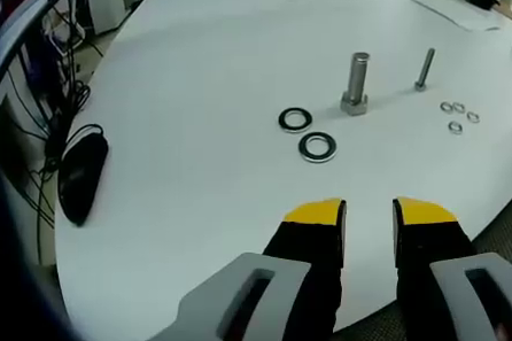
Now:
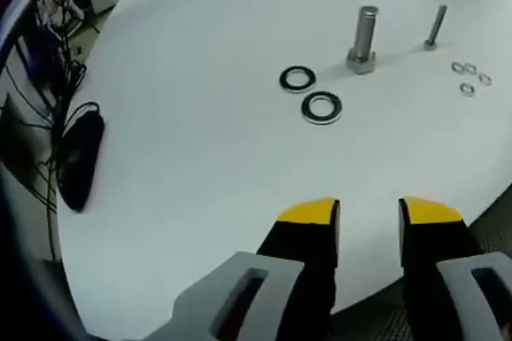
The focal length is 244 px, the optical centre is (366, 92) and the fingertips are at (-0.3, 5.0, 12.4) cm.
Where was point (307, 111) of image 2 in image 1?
[303, 150]
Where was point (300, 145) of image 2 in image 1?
[295, 181]
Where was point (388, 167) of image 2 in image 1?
[381, 199]
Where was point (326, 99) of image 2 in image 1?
[321, 139]
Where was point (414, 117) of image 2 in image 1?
[405, 155]
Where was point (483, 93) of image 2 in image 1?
[471, 130]
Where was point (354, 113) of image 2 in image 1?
[348, 152]
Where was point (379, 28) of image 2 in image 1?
[370, 73]
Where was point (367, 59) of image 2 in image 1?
[360, 101]
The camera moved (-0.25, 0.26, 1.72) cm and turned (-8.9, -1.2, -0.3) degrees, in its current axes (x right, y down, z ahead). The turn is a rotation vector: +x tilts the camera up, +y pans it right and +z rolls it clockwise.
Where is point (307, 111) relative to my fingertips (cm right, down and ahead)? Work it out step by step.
In image 1: (303, 150)
Lens distortion: small
Without the rotation = (303, 150) rotated by (8.9, 1.2, 0.3) degrees = (310, 111)
Parallax in x = 310 - 307 = 3 px, too small to triangulate
Depth by eye ≈ 20.9 cm
Right of the camera ≈ -5.2 cm
Down from the camera ≈ 1.7 cm
Offset = (right, down, depth) - fingertips = (-5.2, 1.7, 20.9) - (-0.3, 5.0, 12.4) = (-4.9, -3.3, 8.5) cm
Between the fingers? no
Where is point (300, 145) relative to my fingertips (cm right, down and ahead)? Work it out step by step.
In image 1: (295, 181)
Lens distortion: small
Without the rotation = (295, 181) rotated by (8.9, 1.2, 0.3) degrees = (303, 139)
Parallax in y = 139 - 145 = -6 px, too small to triangulate
Depth by eye ≈ 18.8 cm
Right of the camera ≈ -5.3 cm
Down from the camera ≈ 4.2 cm
Offset = (right, down, depth) - fingertips = (-5.3, 4.2, 18.8) - (-0.3, 5.0, 12.4) = (-5.0, -0.8, 6.4) cm
Between the fingers? no
